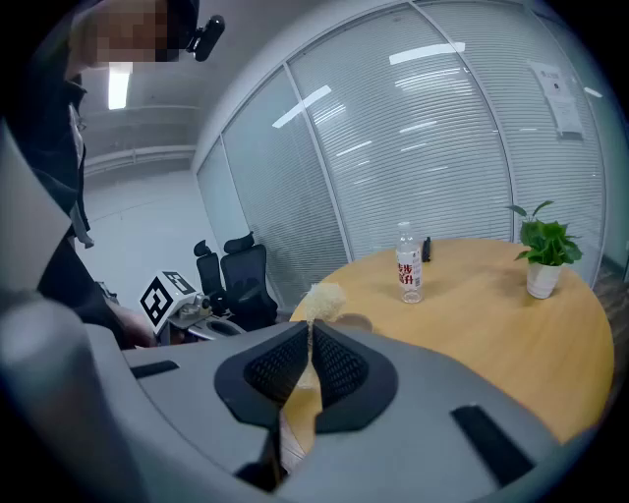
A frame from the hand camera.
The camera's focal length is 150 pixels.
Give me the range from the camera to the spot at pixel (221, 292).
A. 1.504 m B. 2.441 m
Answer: A.
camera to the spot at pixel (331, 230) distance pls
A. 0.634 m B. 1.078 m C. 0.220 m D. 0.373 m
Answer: B.
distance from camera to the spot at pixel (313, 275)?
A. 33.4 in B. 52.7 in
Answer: B.
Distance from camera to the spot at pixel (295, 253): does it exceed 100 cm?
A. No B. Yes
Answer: B.
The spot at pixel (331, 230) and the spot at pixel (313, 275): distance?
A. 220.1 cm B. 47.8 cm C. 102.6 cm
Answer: B.
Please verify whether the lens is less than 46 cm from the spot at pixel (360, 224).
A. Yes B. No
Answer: B.
